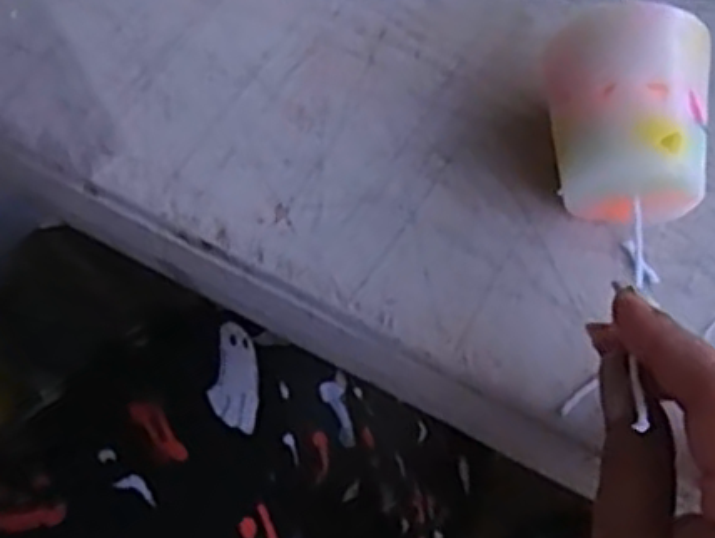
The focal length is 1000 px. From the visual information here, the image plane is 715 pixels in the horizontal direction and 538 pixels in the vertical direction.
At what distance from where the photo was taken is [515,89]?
0.384 metres

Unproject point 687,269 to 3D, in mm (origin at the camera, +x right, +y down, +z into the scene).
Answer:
(117, 0, 353)

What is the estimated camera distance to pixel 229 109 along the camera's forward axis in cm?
38.5

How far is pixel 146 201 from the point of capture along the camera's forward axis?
0.367m

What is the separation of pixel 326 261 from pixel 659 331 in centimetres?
13.0

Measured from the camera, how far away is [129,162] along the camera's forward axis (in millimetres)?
375

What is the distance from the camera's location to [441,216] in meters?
0.365

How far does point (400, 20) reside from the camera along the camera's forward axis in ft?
1.326

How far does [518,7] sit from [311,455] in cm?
28.1

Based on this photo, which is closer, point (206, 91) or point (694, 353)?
point (694, 353)

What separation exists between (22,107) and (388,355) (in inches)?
6.73

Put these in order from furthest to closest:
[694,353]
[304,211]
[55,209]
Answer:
1. [55,209]
2. [304,211]
3. [694,353]

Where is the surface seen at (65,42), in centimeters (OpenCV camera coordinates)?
(-11.5, -8.9, 39.8)

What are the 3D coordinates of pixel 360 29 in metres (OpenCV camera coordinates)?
(0.001, -0.095, 0.401)

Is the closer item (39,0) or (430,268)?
(430,268)

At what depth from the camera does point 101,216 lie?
1.256 feet

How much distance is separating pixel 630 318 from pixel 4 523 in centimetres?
30.9

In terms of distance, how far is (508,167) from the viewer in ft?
1.220

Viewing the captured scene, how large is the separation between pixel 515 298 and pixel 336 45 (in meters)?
0.126

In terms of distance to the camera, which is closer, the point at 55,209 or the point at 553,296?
the point at 553,296

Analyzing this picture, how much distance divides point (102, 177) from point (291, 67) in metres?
0.085

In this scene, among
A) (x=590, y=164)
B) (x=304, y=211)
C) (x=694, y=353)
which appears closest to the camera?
(x=694, y=353)

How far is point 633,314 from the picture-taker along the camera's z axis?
27.7cm
